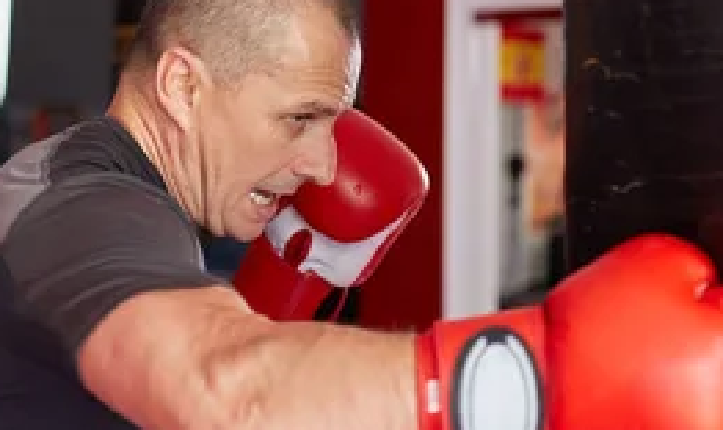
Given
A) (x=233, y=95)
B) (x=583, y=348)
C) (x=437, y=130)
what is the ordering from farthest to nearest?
(x=437, y=130)
(x=233, y=95)
(x=583, y=348)

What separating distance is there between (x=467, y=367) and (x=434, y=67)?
6.49 metres

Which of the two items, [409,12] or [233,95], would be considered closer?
[233,95]

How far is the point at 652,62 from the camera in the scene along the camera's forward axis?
41.9 inches

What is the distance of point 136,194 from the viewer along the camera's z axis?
121 cm

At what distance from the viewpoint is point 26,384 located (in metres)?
1.27

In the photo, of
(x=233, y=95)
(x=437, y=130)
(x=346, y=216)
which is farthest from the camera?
(x=437, y=130)

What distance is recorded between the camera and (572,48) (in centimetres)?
115

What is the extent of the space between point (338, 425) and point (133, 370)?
0.14 meters

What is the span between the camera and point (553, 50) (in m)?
10.9

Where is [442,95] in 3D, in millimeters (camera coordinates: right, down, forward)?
(359, -531, 7404)

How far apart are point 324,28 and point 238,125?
10cm

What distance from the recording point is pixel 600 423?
1001 millimetres

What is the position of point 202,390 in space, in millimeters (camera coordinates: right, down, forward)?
(-96, 106, 1007)

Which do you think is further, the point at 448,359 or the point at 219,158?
the point at 219,158

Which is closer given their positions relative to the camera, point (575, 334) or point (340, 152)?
point (575, 334)

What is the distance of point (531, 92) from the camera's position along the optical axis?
33.0 ft

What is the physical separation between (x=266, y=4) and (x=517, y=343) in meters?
0.43

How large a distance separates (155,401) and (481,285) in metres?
6.46

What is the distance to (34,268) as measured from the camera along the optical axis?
1163 mm

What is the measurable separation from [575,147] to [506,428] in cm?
24

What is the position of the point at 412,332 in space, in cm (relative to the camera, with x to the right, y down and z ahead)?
(3, 8, 107)

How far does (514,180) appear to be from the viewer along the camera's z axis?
10.4 meters
